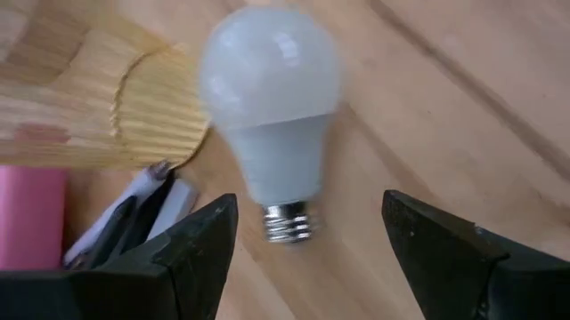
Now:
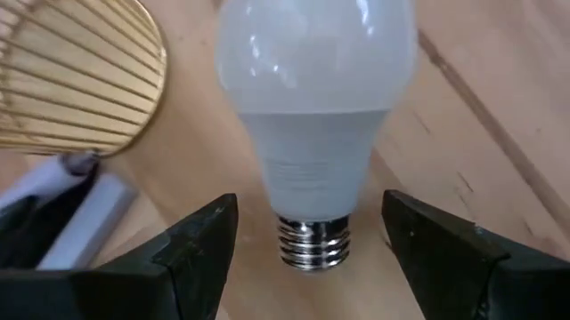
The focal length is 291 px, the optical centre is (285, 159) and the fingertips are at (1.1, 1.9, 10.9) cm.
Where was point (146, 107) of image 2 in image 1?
[201, 127]
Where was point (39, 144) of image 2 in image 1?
[138, 162]
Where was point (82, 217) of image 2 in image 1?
[165, 212]
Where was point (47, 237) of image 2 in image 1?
[147, 228]
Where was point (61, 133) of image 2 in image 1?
[150, 152]
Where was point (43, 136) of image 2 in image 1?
[139, 155]
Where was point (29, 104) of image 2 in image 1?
[131, 134]
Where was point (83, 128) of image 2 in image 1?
[163, 147]
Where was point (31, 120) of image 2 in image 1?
[132, 145]
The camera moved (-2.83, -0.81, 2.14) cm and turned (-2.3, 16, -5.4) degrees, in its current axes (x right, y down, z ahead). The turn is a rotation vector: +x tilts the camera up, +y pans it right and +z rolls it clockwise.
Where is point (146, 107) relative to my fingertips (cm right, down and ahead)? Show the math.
Same point in image 1: (201, 127)
Lens distortion: small
Without the rotation = (201, 127) rotated by (2.3, -16, 5.4) degrees = (106, 97)
Shift in x = 106 - 146 = -40 px
Pixels from centre = 106 - 285 = -179 px
Depth = (focal length * move right - pixels from centre * move ahead) / shift = (291 * (-2.83) - (-179) * 2.14) / (-40) = (-823.53 - (-383.06)) / (-40) = -440.47 / (-40) = 11.0 cm
Right of the camera = (x - centre x) * depth / focal length = (146 - 285) * 11.0 / 291 = -5.3 cm
Down from the camera = (y - centre y) * depth / focal length = (107 - 159) * 11.0 / 291 = -2.0 cm
From the fingertips = (right, down, depth) - fingertips = (-5.3, -2.0, 11.0) - (1.1, 1.9, 10.9) = (-6.4, -3.9, 0.1) cm
Between the fingers? no
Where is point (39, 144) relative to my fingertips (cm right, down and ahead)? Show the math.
Same point in image 1: (138, 162)
Lens distortion: small, but there's too little parallax to triangulate reliably
Depth ≈ 12.0 cm
Right of the camera ≈ -10.3 cm
Down from the camera ≈ -0.6 cm
From the fingertips = (right, down, depth) - fingertips = (-10.3, -0.6, 12.0) - (1.1, 1.9, 10.9) = (-11.4, -2.5, 1.1) cm
Between the fingers? no
